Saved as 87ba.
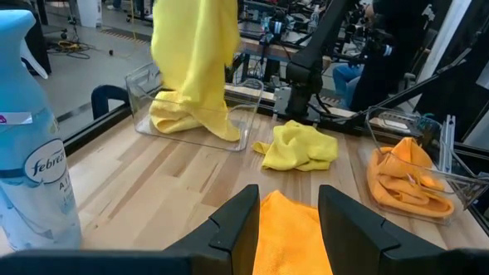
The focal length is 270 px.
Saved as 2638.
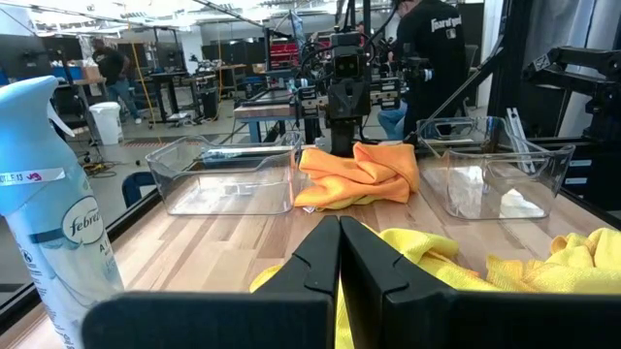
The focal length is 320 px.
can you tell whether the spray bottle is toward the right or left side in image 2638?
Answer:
left
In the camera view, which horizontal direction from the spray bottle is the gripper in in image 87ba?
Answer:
right
